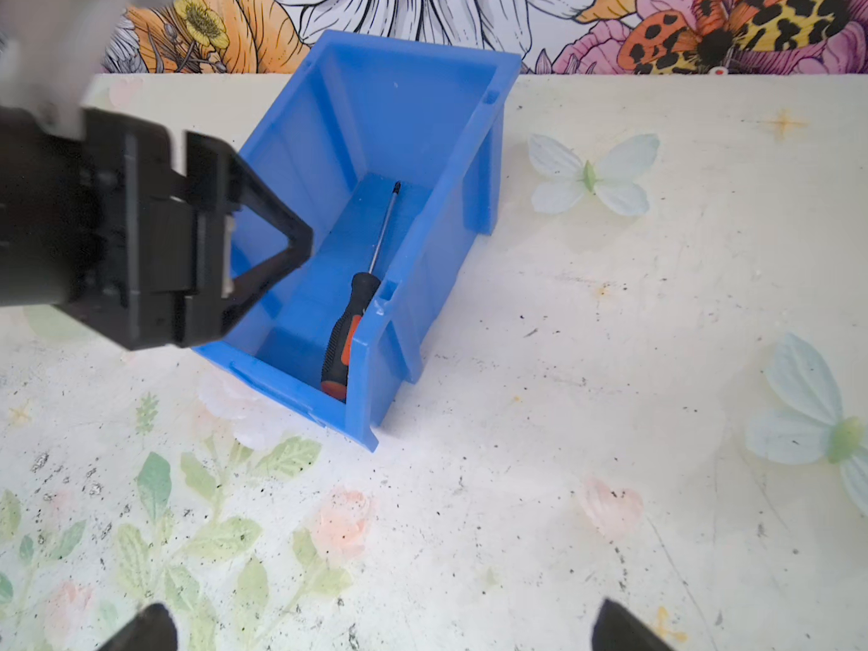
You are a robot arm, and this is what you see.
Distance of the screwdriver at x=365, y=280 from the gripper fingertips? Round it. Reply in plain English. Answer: From the end effector fingertips to the screwdriver at x=365, y=280 it is 27 cm.
